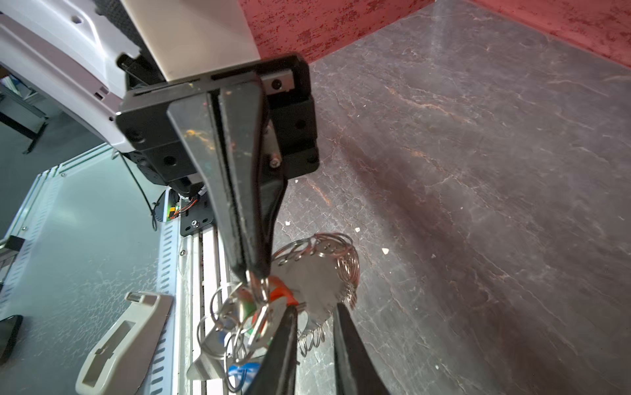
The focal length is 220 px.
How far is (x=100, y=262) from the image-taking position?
43.3 centimetres

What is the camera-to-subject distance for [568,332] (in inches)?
8.82

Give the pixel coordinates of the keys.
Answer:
[260, 314]

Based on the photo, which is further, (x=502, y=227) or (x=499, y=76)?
(x=499, y=76)

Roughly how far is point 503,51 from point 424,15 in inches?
9.17

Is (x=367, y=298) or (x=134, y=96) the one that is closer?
(x=134, y=96)

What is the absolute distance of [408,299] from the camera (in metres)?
0.274

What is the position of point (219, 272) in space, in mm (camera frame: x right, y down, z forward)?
(-152, 124, 366)

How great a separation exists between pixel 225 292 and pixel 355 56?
572 millimetres

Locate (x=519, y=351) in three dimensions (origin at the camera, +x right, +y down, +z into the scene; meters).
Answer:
(0.213, 0.153, 0.227)

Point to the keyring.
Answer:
(348, 270)

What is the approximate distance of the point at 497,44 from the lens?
45.6 centimetres

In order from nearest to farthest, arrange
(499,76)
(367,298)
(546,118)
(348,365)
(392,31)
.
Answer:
(348,365) → (367,298) → (546,118) → (499,76) → (392,31)

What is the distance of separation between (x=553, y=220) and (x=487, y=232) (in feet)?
0.244

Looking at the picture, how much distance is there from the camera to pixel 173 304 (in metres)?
0.350

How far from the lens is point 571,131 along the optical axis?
12.84 inches

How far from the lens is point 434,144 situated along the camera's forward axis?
1.232ft

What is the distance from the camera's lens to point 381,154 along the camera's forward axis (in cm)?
39.3

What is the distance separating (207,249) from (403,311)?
0.318m
